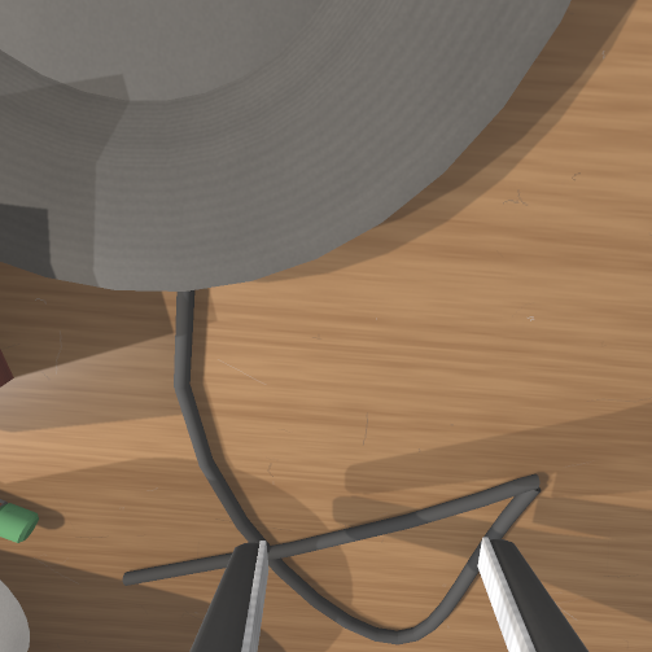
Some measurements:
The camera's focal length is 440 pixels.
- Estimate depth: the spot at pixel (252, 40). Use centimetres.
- 8cm from the camera.
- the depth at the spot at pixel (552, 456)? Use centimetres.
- Its depth is about 12cm.
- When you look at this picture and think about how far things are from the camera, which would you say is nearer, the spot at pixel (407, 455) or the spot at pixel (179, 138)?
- Going with the spot at pixel (179, 138).
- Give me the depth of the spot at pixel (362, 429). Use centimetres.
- Approximately 11cm.
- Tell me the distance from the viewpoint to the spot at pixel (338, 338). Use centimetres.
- Somewhere near 10cm.
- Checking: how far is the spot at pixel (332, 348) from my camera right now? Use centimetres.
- The spot at pixel (332, 348) sits about 11cm away.
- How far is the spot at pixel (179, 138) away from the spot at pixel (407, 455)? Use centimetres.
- About 9cm.
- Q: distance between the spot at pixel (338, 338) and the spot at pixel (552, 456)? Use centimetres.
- 7cm or so.
